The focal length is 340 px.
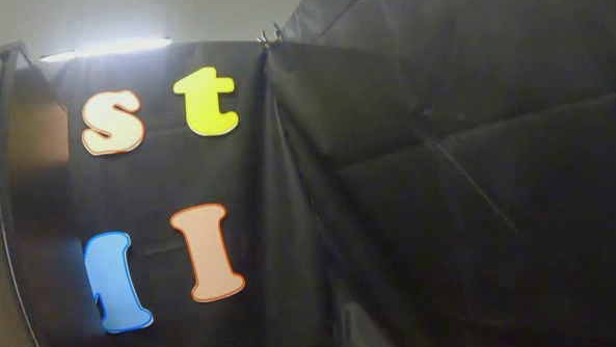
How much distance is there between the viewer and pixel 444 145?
457 mm

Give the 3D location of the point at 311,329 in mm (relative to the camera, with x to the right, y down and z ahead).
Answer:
(14, 462, 783)

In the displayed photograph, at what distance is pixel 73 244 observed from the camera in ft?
1.53

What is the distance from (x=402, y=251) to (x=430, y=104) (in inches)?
11.53

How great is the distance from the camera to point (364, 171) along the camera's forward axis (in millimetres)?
628

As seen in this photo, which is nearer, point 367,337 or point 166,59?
point 367,337

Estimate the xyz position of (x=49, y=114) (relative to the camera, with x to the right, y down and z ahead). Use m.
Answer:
(-0.421, -0.131, 0.424)

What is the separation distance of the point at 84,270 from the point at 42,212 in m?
0.21

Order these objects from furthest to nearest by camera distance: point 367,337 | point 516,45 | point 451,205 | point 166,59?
point 166,59
point 367,337
point 451,205
point 516,45

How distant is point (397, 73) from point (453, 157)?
0.19 metres

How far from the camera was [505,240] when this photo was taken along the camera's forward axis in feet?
1.24

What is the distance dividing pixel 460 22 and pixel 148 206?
0.79 metres

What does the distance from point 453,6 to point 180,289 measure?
2.871 ft

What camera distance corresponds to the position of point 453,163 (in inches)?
17.53

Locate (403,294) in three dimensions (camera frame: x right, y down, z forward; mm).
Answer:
(186, 254, 574)

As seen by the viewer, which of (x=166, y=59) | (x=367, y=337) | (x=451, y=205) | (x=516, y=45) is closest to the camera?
(x=516, y=45)

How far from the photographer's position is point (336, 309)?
778 millimetres

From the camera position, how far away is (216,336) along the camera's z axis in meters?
0.75

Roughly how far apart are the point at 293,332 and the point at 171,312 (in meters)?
0.33

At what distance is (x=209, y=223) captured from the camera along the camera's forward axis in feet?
2.68

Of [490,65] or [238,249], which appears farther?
[238,249]

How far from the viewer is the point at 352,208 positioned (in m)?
0.69

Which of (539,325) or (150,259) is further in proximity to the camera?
(150,259)
